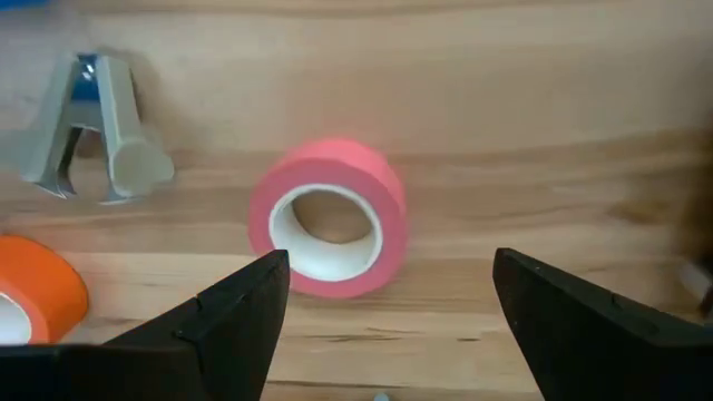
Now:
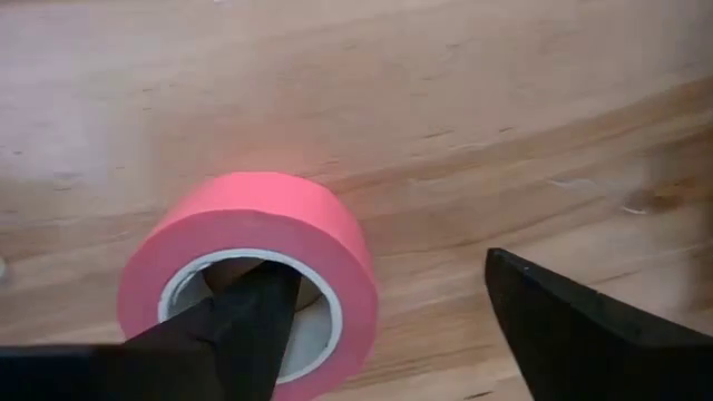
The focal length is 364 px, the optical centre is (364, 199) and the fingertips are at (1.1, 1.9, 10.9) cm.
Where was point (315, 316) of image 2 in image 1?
[365, 243]
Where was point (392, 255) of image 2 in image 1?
[421, 215]
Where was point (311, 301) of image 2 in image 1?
[365, 233]
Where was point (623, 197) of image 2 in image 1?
[606, 208]
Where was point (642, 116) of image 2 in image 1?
[632, 149]
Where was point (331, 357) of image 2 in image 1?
[367, 271]
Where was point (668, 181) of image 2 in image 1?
[649, 200]
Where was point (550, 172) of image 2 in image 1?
[552, 178]
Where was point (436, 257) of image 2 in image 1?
[452, 224]
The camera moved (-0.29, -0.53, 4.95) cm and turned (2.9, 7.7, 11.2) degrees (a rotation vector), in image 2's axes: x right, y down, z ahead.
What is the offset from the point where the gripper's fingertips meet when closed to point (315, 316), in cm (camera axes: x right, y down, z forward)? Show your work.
Same point in image 1: (365, 243)
Lens distortion: small
Corrected for the turn = (365, 243) rotated by (-2.9, -7.7, -11.2) degrees = (326, 266)
Disparity in y = 266 - 316 = -50 px
Pixels from centre = 266 - 199 = 67 px
Depth = (focal length × move down - pixels from centre × move ahead) / disparity = (364 × (-0.53) - 67 × 4.95) / (-50) = (-192.92 - 331.65) / (-50) = -524.57 / (-50) = 10.5 cm
Right of the camera = (x - centre x) × depth / focal length = (315 - 364) × 10.5 / 364 = -1.4 cm
Down from the camera = (y - centre y) × depth / focal length = (316 - 199) × 10.5 / 364 = 3.4 cm
From the fingertips = (right, down, depth) - fingertips = (-1.4, 3.4, 10.5) - (1.1, 1.9, 10.9) = (-2.5, 1.5, -0.4) cm
Would closing now pinch that exact spot? maybe
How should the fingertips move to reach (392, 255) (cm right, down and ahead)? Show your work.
Same point in image 1: (421, 215)
Lens distortion: small
Corrected for the turn = (421, 215) rotated by (-2.9, -7.7, -11.2) degrees = (376, 227)
Disparity in y = 227 - 255 = -28 px
Pixels from centre = 227 - 199 = 28 px
Depth = (focal length × move down - pixels from centre × move ahead) / disparity = (364 × (-0.53) - 28 × 4.95) / (-28) = (-192.92 - 138.6) / (-28) = -331.52 / (-28) = 11.8 cm
Right of the camera = (x - centre x) × depth / focal length = (392 - 364) × 11.8 / 364 = 0.9 cm
Down from the camera = (y - centre y) × depth / focal length = (255 - 199) × 11.8 / 364 = 1.8 cm
From the fingertips = (right, down, depth) - fingertips = (0.9, 1.8, 11.8) - (1.1, 1.9, 10.9) = (-0.2, -0.1, 0.9) cm
Would closing now pinch that exact spot? maybe
